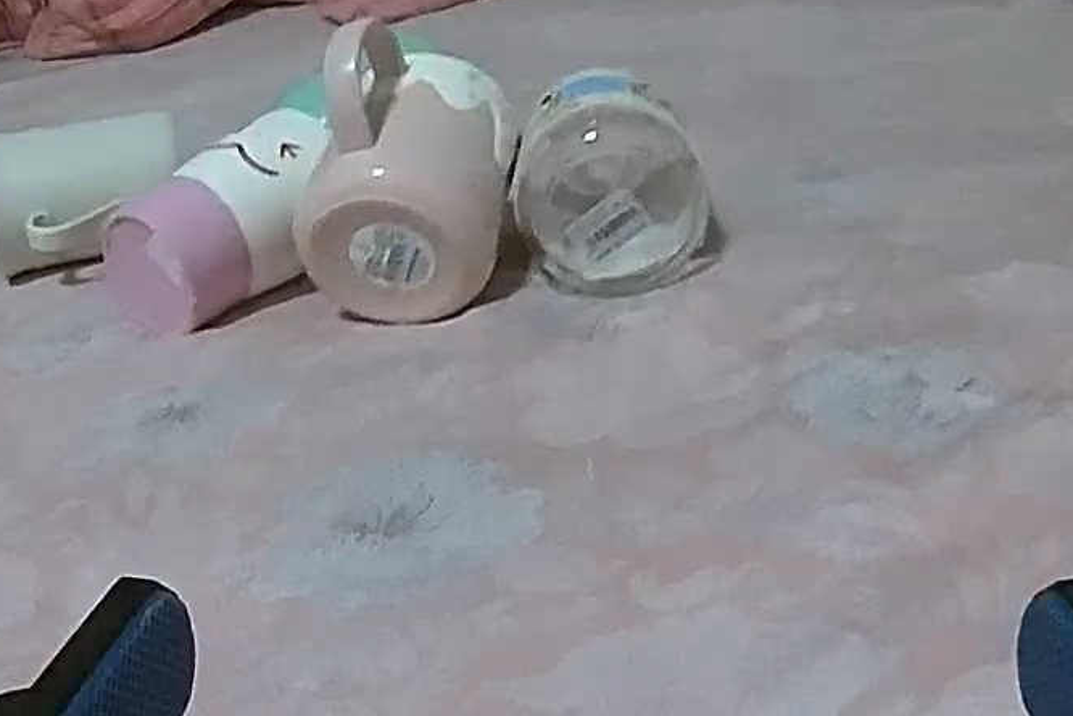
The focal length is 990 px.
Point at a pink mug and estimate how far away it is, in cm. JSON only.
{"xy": [393, 200], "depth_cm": 37.1}
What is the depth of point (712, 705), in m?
0.20
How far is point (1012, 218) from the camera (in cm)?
44.0
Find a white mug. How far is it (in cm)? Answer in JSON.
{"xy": [66, 187], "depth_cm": 46.3}
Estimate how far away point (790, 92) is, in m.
0.64
